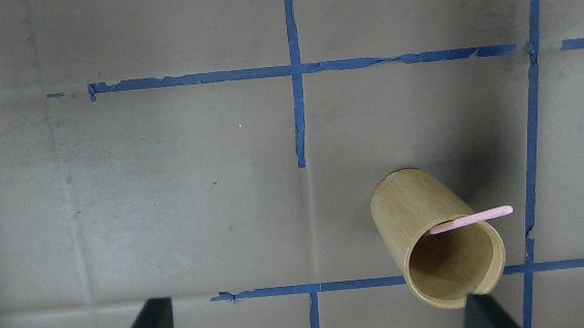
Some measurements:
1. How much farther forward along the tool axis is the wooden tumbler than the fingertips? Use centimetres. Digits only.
27.0
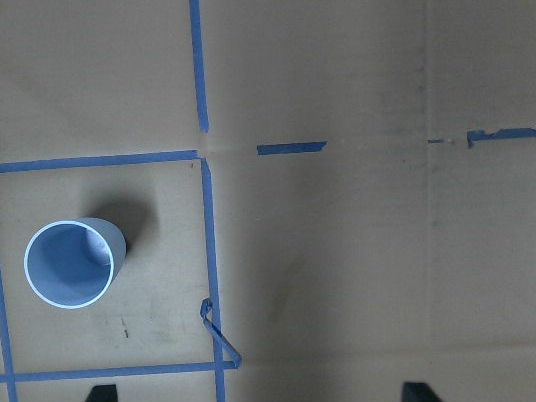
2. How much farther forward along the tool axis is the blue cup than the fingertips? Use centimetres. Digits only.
33.2
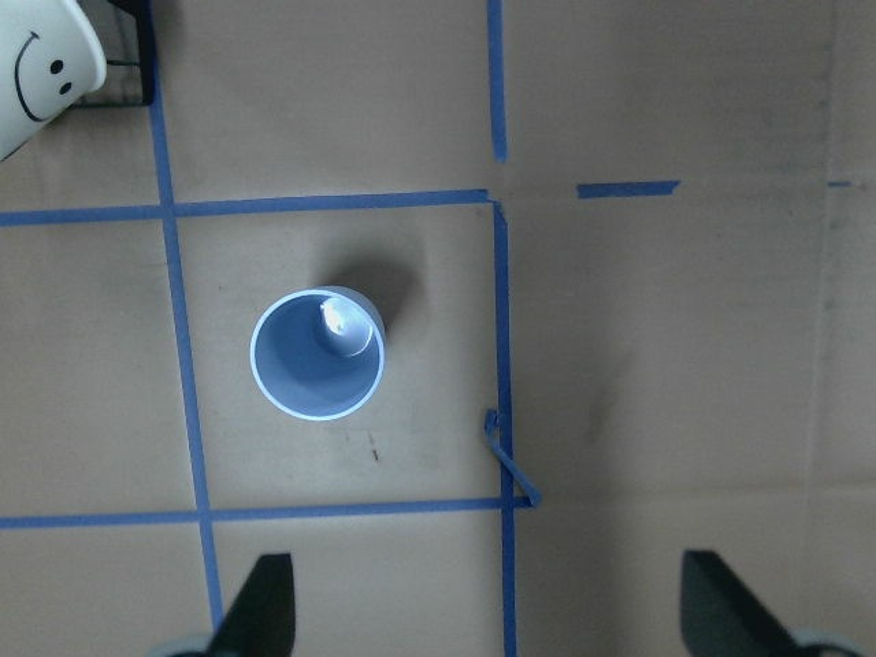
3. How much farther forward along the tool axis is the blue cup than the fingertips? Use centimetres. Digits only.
31.3
